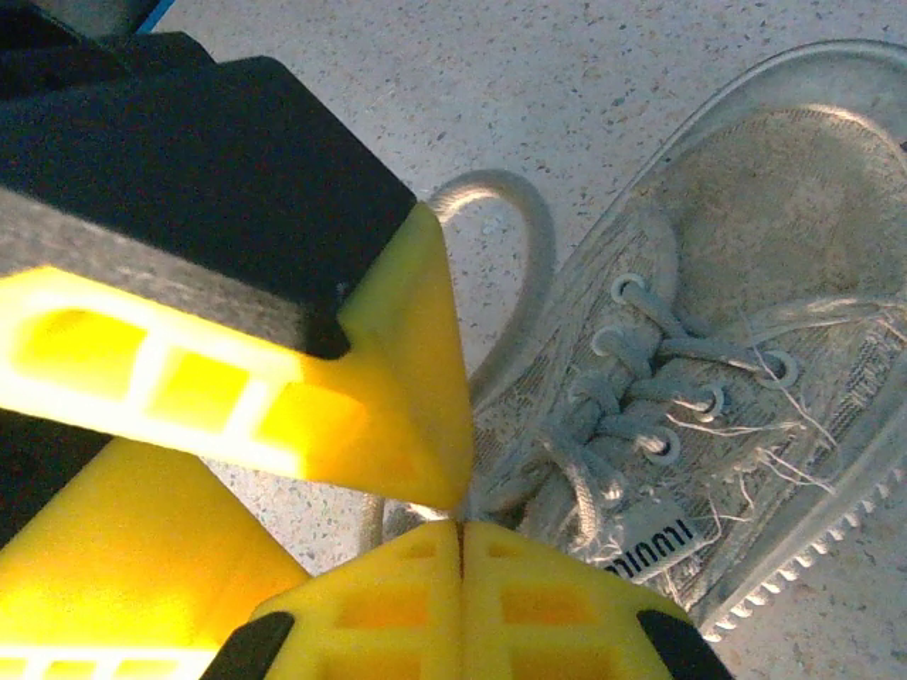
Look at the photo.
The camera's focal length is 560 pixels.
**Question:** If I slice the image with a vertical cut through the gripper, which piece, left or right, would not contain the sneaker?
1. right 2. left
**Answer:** 2

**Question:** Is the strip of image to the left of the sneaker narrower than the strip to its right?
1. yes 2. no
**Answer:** 2

